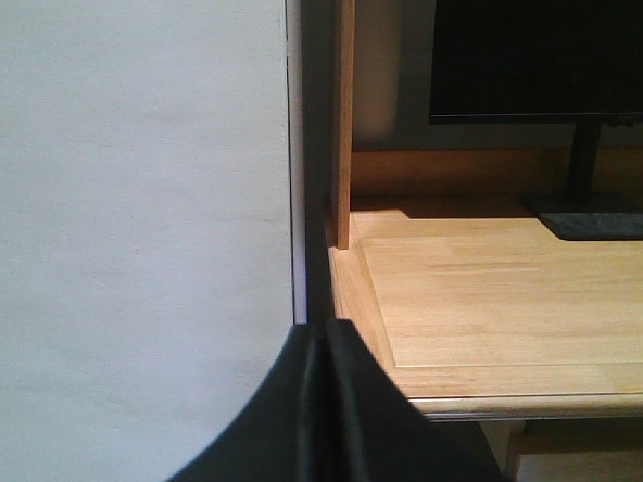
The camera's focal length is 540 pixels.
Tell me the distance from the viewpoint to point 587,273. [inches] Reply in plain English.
Seen from the camera, point 587,273 lies at a depth of 26.0 inches.
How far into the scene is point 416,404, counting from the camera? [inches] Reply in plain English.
In this image, the depth of point 416,404 is roughly 17.8 inches.
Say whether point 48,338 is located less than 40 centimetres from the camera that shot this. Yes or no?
no
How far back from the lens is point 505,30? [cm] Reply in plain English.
Along the camera's viewing axis, point 505,30 is 68.8 centimetres out.
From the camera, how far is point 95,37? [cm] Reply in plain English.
Point 95,37 sits 60.3 centimetres from the camera.
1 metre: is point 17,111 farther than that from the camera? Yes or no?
no
